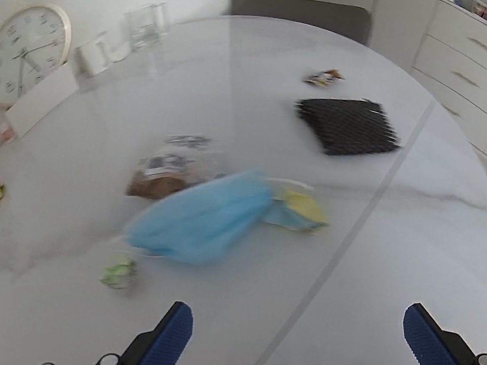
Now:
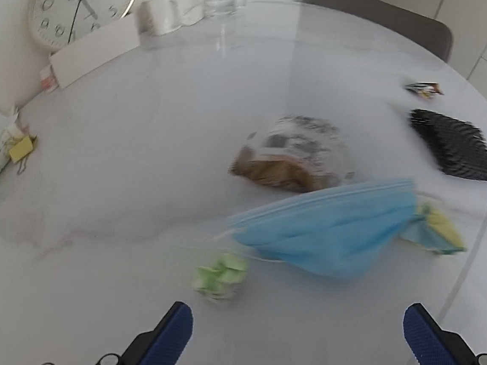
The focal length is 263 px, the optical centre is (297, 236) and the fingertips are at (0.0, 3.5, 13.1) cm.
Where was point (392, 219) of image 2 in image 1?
[240, 208]
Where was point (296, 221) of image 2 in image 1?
[153, 223]
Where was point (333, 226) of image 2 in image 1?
[182, 222]
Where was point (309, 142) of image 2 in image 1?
[179, 158]
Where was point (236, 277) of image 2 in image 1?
[124, 270]
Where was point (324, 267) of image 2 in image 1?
[183, 256]
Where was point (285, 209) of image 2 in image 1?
[148, 215]
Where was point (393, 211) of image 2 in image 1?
[239, 201]
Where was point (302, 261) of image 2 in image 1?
[171, 253]
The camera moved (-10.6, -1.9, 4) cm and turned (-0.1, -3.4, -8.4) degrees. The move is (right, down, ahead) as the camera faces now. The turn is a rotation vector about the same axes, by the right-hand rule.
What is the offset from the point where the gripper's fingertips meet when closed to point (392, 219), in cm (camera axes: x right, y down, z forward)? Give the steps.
Same point in image 1: (240, 208)
Lens distortion: small
Corrected for the turn = (240, 208) rotated by (0.1, 3.4, 8.4) degrees = (261, 201)
Disparity in x = 261 − 392 = -131 px
Pixels from centre = 261 − 297 = -36 px
Depth = (focal length × move right − pixels from centre × move ahead) ÷ disparity = (263 × (-10.6) − (-36) × 4) ÷ (-131) = (-2787.8 − (-144)) ÷ (-131) = -2643.8 ÷ (-131) = 20.2 cm
Right of the camera ≈ 7.7 cm
Down from the camera ≈ -1.4 cm
From the fingertips = (right, down, depth) − fingertips = (7.7, -1.4, 20.2) − (0.0, 3.5, 13.1) = (7.7, -4.9, 7.1) cm
Between the fingers? no
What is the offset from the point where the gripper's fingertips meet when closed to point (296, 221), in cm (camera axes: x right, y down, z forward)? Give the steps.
Same point in image 1: (153, 223)
Lens distortion: too large to triangulate
Depth ≈ 16.9 cm
Right of the camera = (x − centre x) × depth ÷ focal length = (296 − 297) × 16.9 ÷ 263 = -0.1 cm
Down from the camera = (y − centre y) × depth ÷ focal length = (221 − 236) × 16.9 ÷ 263 = -1.0 cm
From the fingertips = (right, down, depth) − fingertips = (-0.1, -1.0, 16.9) − (0.0, 3.5, 13.1) = (-0.1, -4.5, 3.8) cm
Between the fingers? no
